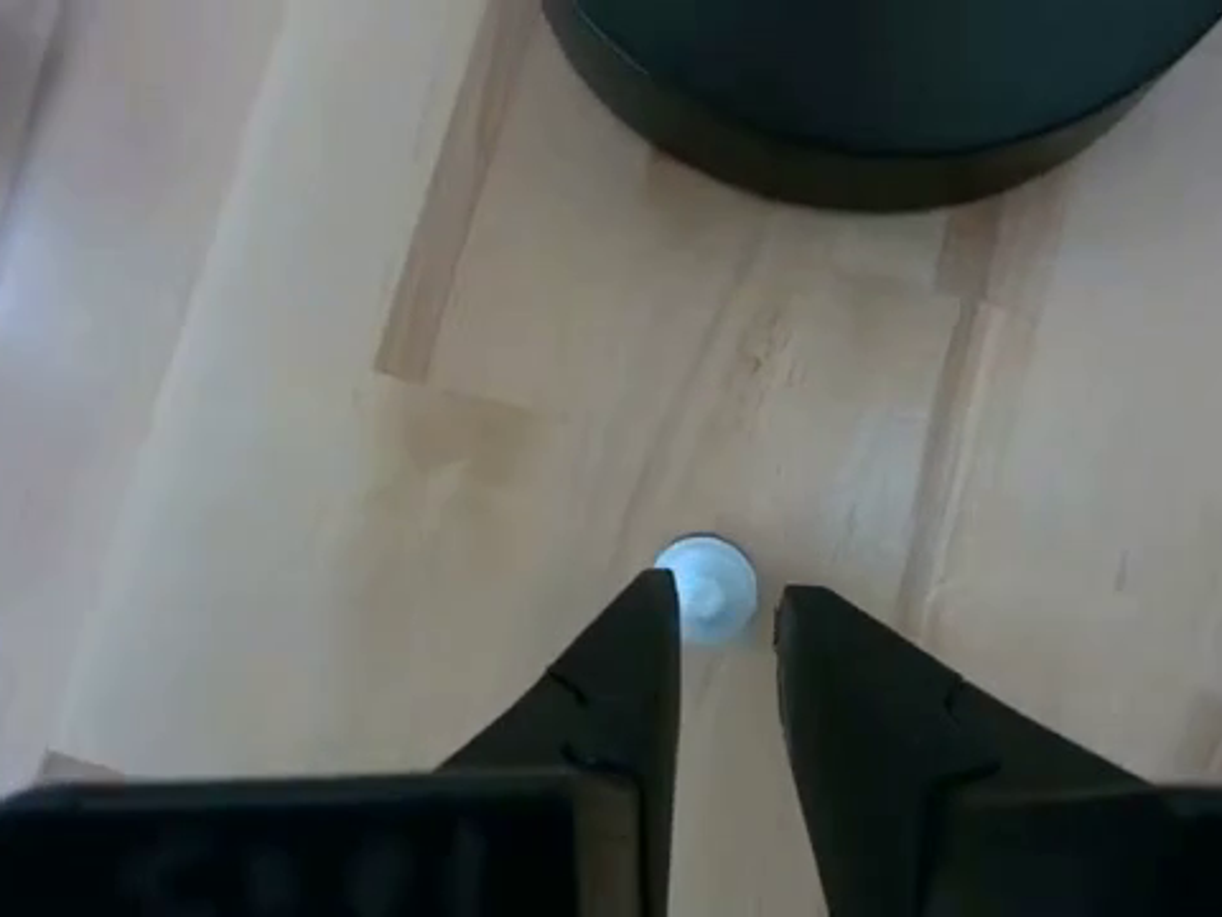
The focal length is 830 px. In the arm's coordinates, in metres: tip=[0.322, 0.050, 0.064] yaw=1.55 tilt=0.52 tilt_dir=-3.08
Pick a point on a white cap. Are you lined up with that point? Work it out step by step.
White cap: at (709, 566)
Where the gripper would land: (728, 609)
Gap right in the image: about -0.003 m
Gap up in the image: about 0.008 m
Image right, in the arm's axes = (cos(yaw), sin(yaw)) = (cos(1.55), sin(1.55)) = (0.021, 1.000)
Image up, in the arm's axes = (-sin(yaw), cos(yaw)) = (-1.000, 0.021)
Move = gap right * image right + gap up * image up = -0.003 * (0.021, 1.000) + 0.008 * (-1.000, 0.021) = (-0.008, -0.003) m
Target = tip + move = (0.322, 0.050) + (-0.008, -0.003) = (0.314, 0.047) m
Distance to move = sqrt((-0.008)^2 + (-0.003)^2) = 0.009 m
Lined up (within 0.02 m)? 0.009 < 0.02, so yes
